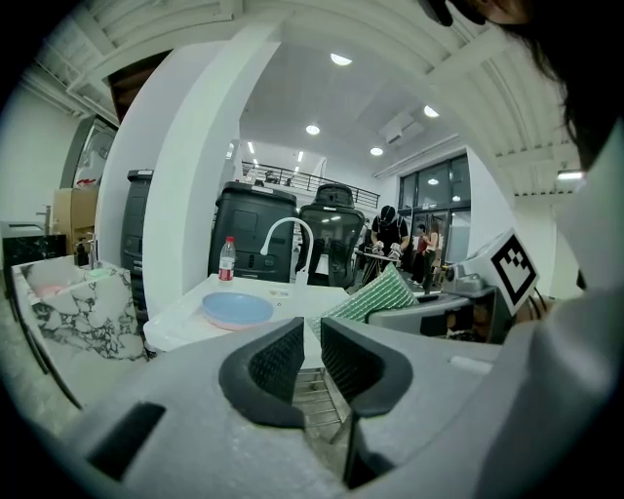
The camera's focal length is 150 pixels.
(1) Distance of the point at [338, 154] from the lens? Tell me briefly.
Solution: Close to 5.62 m.
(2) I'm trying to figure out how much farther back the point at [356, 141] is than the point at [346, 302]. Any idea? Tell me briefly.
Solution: 4.89 m.
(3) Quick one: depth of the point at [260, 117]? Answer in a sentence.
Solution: I'd estimate 4.14 m.
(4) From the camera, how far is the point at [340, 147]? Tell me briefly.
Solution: Close to 5.40 m.
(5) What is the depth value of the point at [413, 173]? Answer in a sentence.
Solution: It's 5.32 m away.
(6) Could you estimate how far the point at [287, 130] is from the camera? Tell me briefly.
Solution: Approximately 4.73 m.
